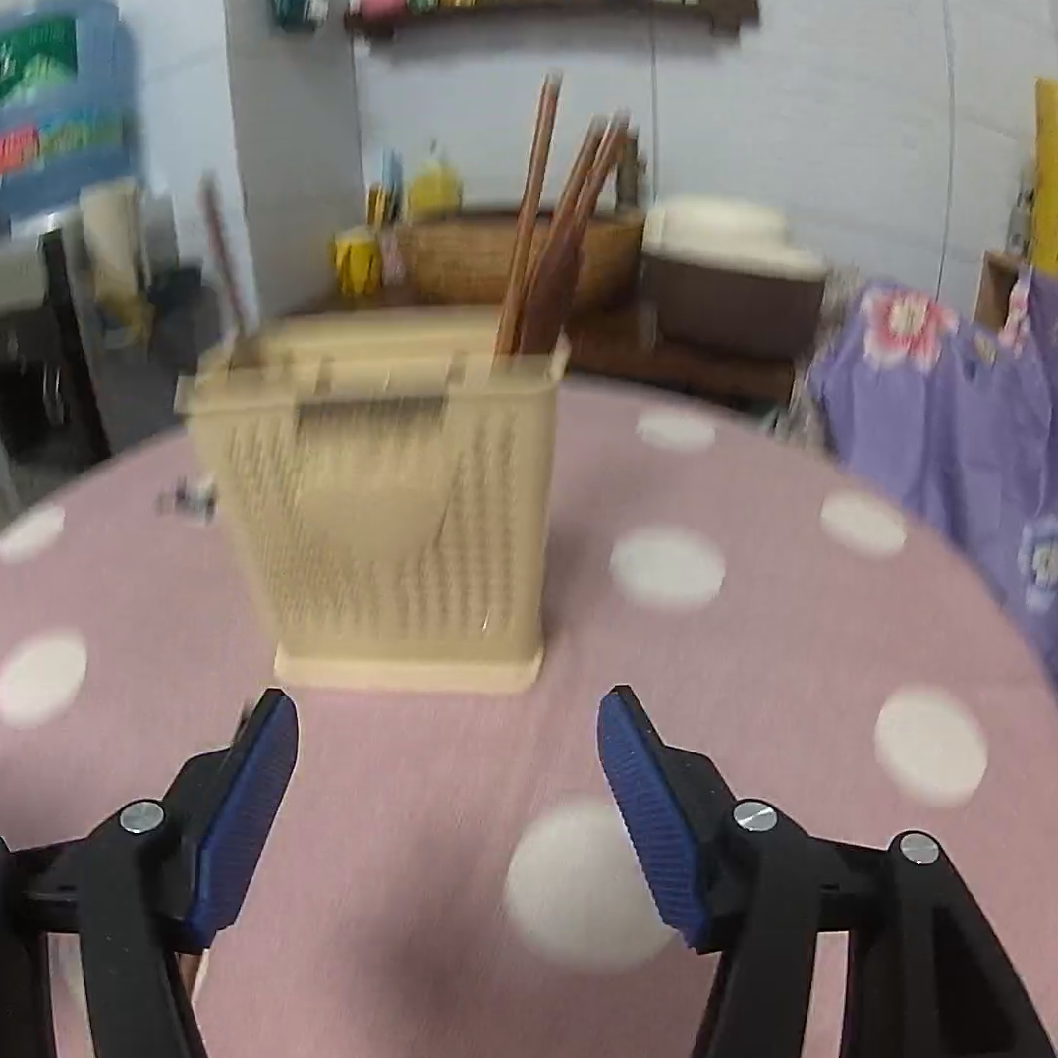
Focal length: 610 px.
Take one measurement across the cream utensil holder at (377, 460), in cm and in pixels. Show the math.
Actual size ≈ 13.0 cm
Edge pixels: (218, 491), (548, 502)
Size in pixels = √((548 − 218)² + (502 − 491)²) = 330 px
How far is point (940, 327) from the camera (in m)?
0.502
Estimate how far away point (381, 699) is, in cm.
28.2
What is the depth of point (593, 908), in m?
0.190
